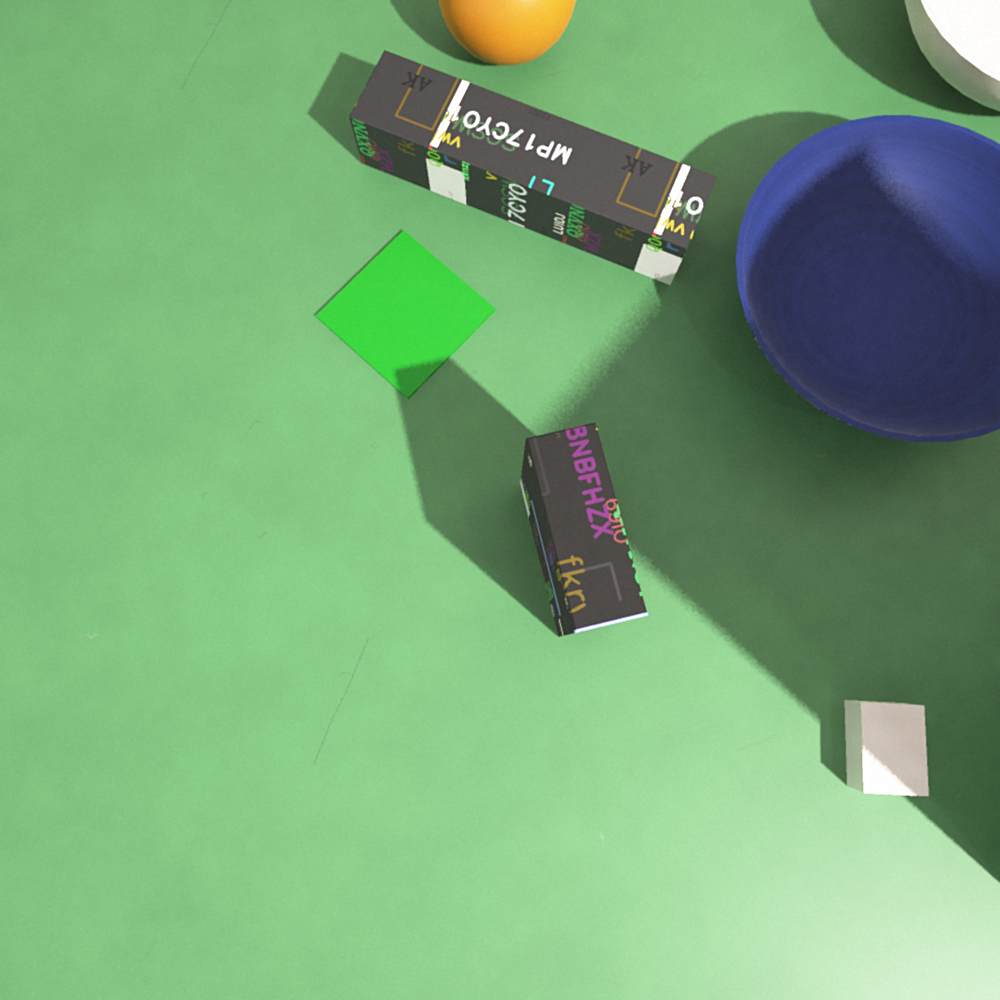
the bowl at (881, 275) depth from viewpoint (inches):
16.1
dist the box at (579, 531) to pixel (551, 425) (inches):
4.3
front-most of the box at (579, 531), the block at (886, 748):
box
distant one of pixel (608, 613), pixel (320, 366):
pixel (320, 366)
